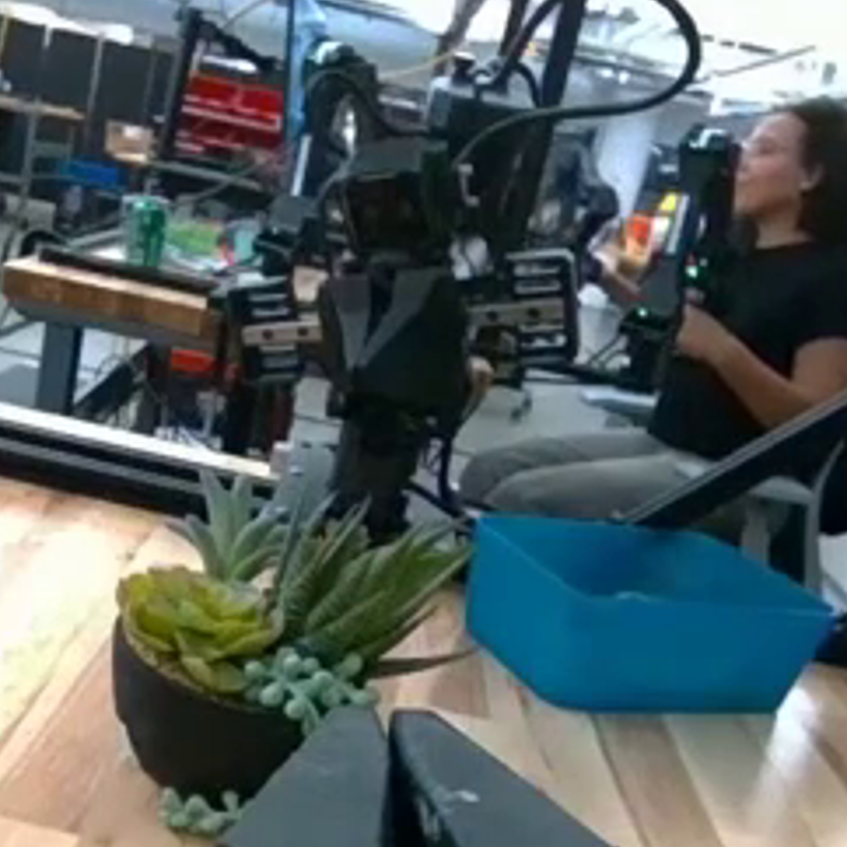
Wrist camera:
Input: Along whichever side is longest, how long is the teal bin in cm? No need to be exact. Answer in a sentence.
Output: My estimate is 19 centimeters.
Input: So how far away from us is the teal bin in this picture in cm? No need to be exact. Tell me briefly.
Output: Somewhere near 59 centimeters.
